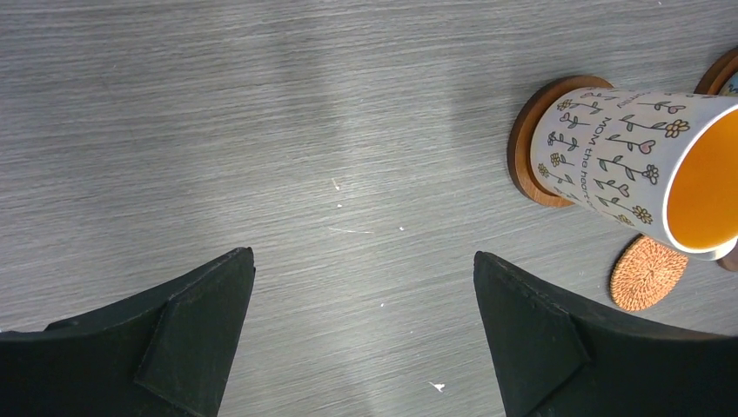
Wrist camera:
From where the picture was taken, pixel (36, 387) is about 2.1 in away.
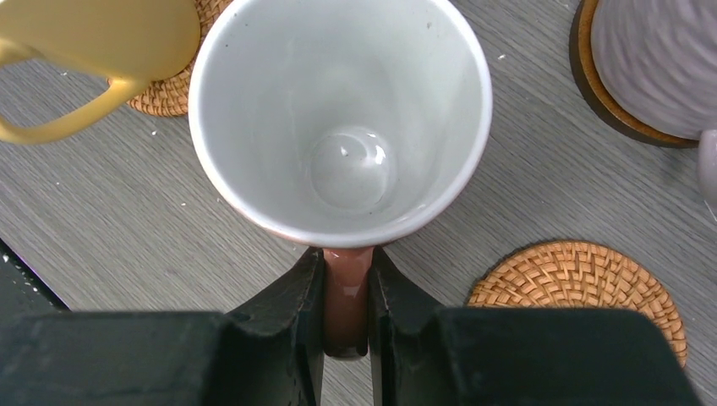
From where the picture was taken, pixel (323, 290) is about 4.6 in away.
